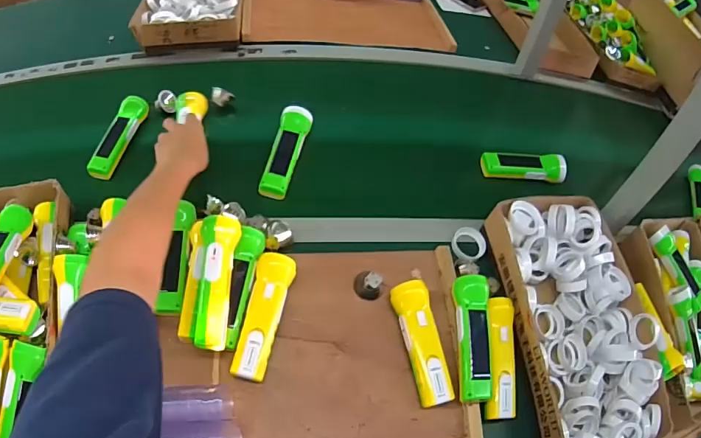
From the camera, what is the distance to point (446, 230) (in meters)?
0.715

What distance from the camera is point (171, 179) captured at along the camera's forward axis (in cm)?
51.8

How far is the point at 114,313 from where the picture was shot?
0.911ft

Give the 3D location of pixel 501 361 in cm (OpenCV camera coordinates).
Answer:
(21.2, 18.3, 57.3)

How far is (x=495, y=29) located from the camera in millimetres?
1139

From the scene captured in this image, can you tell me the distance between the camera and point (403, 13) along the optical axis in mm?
1069

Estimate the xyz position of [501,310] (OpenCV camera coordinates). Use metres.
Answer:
(0.215, 0.121, 0.605)

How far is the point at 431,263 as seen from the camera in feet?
2.214

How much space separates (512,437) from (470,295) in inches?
8.34

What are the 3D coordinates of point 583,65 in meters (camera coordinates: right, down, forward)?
(0.633, -0.405, 1.045)

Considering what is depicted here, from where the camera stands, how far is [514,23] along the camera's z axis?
109.5cm

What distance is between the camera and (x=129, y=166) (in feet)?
2.446

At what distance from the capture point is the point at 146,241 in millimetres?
397
